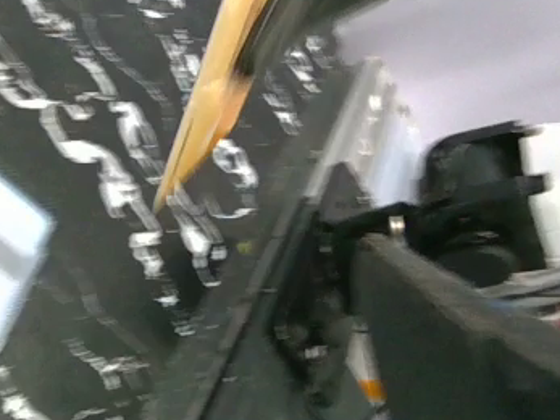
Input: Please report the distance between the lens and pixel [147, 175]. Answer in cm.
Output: about 36.8 cm
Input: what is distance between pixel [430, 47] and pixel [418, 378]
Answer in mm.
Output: about 613 mm
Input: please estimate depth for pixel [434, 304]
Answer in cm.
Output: about 11.0 cm
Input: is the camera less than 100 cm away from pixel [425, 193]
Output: yes
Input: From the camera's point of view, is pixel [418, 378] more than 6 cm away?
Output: yes
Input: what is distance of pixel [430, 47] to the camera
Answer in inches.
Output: about 27.2 in
